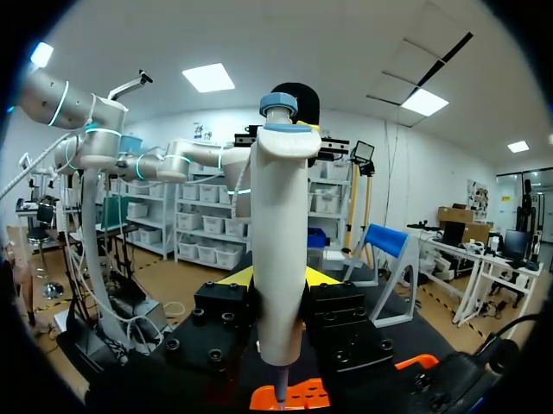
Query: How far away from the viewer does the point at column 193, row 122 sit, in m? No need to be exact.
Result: 2.87
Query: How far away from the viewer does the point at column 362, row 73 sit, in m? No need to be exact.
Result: 1.59
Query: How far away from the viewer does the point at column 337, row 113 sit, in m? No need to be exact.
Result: 2.67
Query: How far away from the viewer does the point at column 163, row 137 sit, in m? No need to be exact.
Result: 2.92
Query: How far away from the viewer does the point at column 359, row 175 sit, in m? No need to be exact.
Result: 2.60
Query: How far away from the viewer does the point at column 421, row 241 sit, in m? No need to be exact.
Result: 1.81
